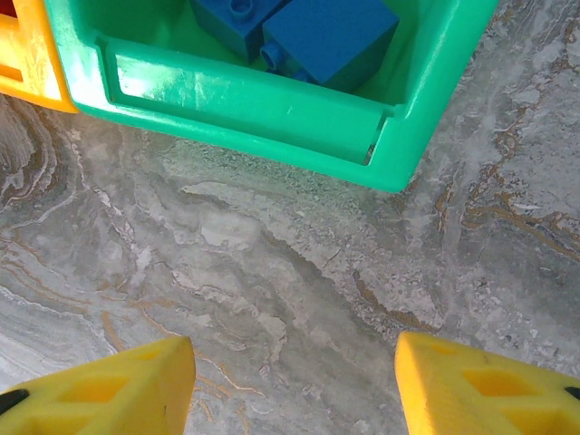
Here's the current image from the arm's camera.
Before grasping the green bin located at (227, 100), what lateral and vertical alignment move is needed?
left 0.8 inches / up 2.3 inches
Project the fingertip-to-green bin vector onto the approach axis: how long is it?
2.0 inches
